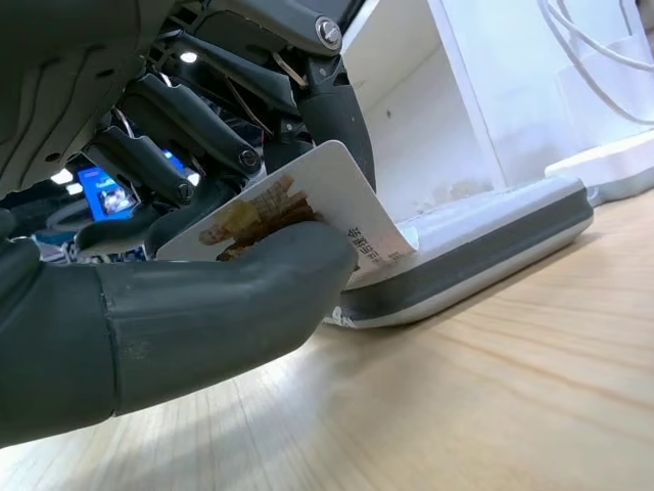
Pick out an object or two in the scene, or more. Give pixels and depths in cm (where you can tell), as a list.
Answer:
- card reader (482, 239): 16.4 cm
- white ID card (316, 194)

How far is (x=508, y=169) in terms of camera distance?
14.16 inches

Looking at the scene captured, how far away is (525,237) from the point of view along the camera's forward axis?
17.2 cm

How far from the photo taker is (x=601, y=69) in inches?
11.36

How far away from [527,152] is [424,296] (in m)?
0.267

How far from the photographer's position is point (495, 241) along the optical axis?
0.544ft

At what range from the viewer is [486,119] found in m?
0.356

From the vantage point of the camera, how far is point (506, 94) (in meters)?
0.363

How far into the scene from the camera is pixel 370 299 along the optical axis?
0.509ft

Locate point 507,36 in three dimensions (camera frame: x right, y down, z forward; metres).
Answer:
(0.148, -0.172, 0.365)

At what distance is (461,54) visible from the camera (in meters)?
0.351

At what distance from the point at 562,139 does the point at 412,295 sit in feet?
0.987

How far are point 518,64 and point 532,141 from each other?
6.5 centimetres

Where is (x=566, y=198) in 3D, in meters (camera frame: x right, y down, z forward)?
(0.098, -0.019, 0.182)
